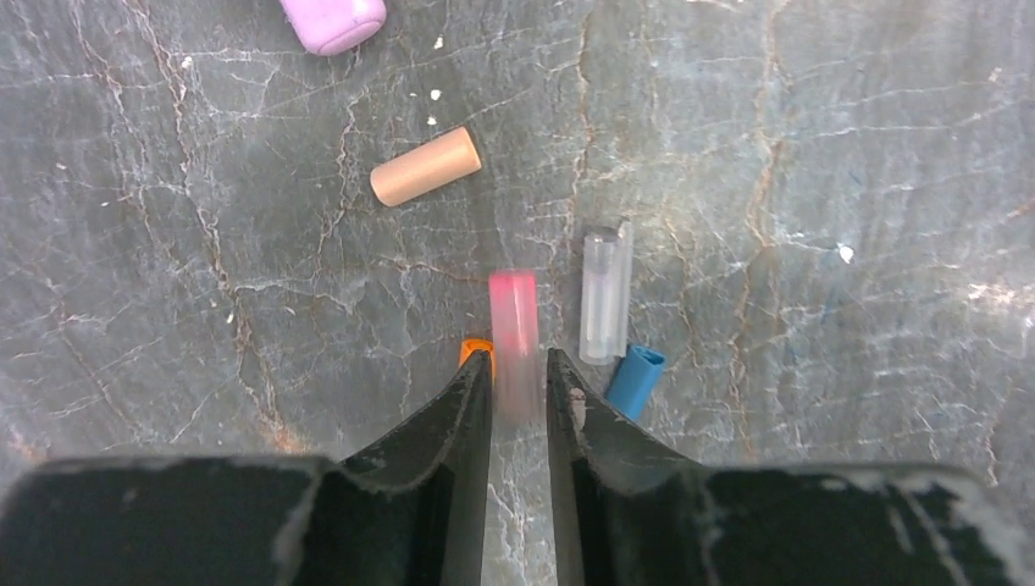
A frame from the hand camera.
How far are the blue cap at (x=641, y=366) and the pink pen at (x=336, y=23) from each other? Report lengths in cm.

12.8 cm

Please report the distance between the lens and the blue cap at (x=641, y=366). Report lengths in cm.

16.7 cm

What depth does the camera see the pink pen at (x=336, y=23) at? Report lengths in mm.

129 mm

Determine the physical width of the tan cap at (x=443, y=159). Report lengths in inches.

0.5 in

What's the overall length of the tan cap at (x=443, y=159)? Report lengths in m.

0.031 m

